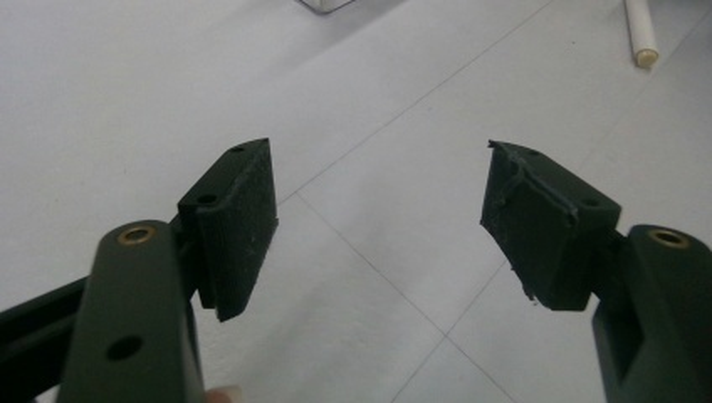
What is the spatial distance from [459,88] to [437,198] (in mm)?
84

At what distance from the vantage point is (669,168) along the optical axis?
0.20 metres

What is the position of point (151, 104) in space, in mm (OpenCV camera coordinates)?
(-111, -53, 197)

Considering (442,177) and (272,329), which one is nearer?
(272,329)

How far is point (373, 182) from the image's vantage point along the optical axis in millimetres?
183

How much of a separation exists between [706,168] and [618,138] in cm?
4.9

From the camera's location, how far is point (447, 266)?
16.4 cm

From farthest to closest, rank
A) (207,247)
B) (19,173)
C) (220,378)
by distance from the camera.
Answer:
(19,173)
(220,378)
(207,247)

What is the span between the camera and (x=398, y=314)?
0.15m

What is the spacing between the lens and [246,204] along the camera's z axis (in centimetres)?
8.9

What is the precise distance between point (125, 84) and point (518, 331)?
23.7 cm

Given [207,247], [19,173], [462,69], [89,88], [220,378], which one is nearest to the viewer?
[207,247]

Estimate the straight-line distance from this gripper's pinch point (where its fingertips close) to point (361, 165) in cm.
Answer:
8.2

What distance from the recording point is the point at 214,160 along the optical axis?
0.18 metres

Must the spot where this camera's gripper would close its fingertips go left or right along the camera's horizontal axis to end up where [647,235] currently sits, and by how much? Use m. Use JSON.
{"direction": "right", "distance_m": 0.054}

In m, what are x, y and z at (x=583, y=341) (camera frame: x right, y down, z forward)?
(0.095, 0.059, 0.151)

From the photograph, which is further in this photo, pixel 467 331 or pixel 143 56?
pixel 143 56

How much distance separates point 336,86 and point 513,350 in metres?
0.16

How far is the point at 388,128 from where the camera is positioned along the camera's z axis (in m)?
0.20

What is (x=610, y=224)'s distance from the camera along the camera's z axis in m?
0.07

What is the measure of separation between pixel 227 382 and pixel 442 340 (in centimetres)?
8.4

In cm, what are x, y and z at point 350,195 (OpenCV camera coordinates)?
(-0.3, -0.3, 17.8)

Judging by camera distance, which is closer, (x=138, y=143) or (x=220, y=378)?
(x=220, y=378)

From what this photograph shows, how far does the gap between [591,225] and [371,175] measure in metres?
0.12

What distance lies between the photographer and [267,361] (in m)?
0.14

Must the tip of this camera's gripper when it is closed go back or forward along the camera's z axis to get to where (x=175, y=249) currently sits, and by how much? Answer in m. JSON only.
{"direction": "back", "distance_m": 0.032}

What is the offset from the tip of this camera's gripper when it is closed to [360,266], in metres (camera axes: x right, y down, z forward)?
(-0.003, 0.033, 0.052)
